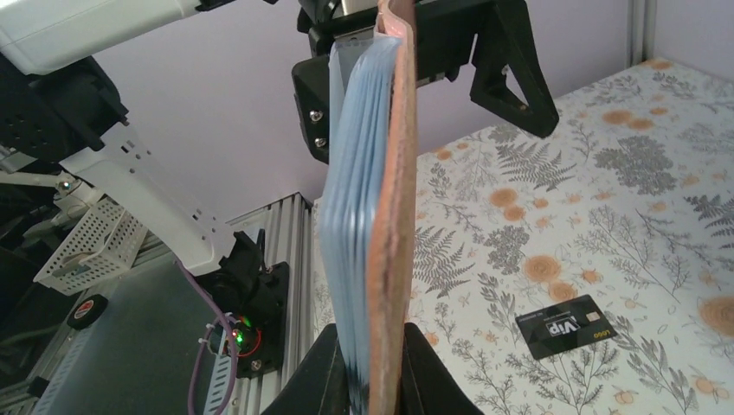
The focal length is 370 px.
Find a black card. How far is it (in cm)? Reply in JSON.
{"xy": [562, 328], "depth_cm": 39.7}
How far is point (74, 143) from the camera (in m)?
0.342
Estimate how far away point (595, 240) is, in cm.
45.6
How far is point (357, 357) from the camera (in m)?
0.070
